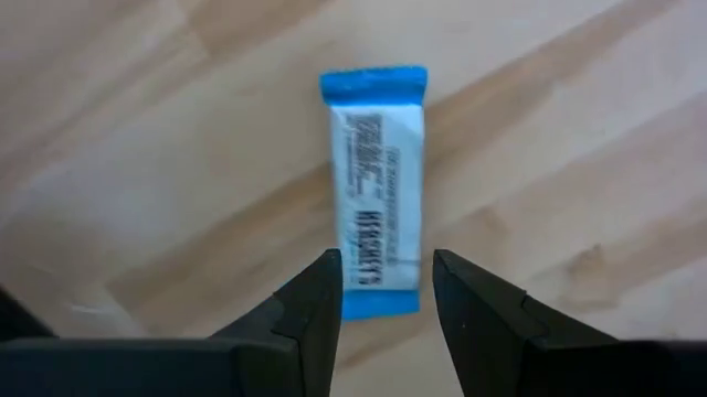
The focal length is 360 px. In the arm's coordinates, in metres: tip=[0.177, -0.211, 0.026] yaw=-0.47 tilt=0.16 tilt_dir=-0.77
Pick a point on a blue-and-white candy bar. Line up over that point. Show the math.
Blue-and-white candy bar: at (376, 165)
Where the gripper would land: (376, 233)
Gap right in the picture ≈ -0.001 m
Gap up in the picture ≈ 0.025 m
Picture right, in the arm's axes = (cos(yaw), sin(yaw)) = (cos(-0.47), sin(-0.47)) = (0.892, -0.453)
Picture up, in the arm's axes = (-sin(yaw), cos(yaw)) = (0.453, 0.892)
Move = gap right · picture right + gap up · picture up = -0.001 · (0.892, -0.453) + 0.025 · (0.453, 0.892) = (0.010, 0.023) m
Goal = tip + move = (0.177, -0.211) + (0.010, 0.023) = (0.187, -0.188) m
Length of the move = √(0.010² + 0.023²) = 0.025 m
Lined up before moving (within 0.02 m)? 0.025 ≥ 0.02, so no
